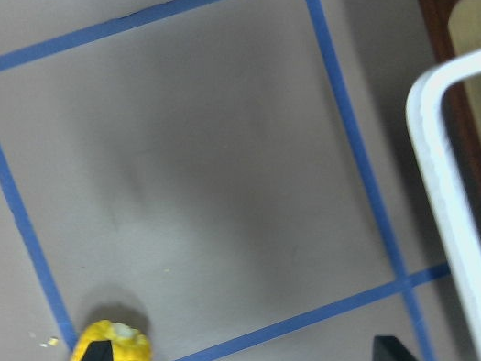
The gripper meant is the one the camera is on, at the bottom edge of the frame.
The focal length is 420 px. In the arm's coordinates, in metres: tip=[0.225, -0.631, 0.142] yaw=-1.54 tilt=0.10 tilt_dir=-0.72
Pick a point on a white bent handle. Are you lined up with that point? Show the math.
White bent handle: pixel (464, 248)
Going straight down, the gripper lands at: (212, 266)
Offset right in the image ≈ 0.089 m
Offset up in the image ≈ 0.034 m
Image right, in the arm's axes = (cos(yaw), sin(yaw)) = (cos(-1.54), sin(-1.54)) = (0.031, -1.000)
Image up, in the arm's axes = (-sin(yaw), cos(yaw)) = (1.000, 0.031)
Move = offset right × image right + offset up × image up = 0.089 × (0.031, -1.000) + 0.034 × (1.000, 0.031) = (0.037, -0.088) m
Goal = tip + move = (0.225, -0.631) + (0.037, -0.088) = (0.262, -0.719) m
Length of the move = √(0.037² + (-0.088)²) = 0.095 m
Lined up (within 0.02 m)? 0.095 ≥ 0.02, so no
